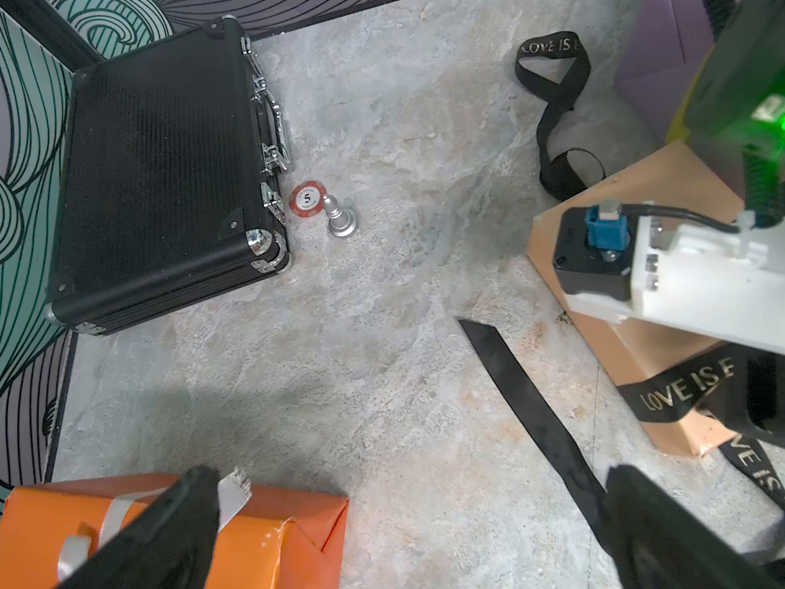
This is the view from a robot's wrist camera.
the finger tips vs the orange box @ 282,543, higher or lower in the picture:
higher
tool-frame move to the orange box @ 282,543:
66 millimetres to the left, 127 millimetres down, 57 millimetres forward
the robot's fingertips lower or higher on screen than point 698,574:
higher
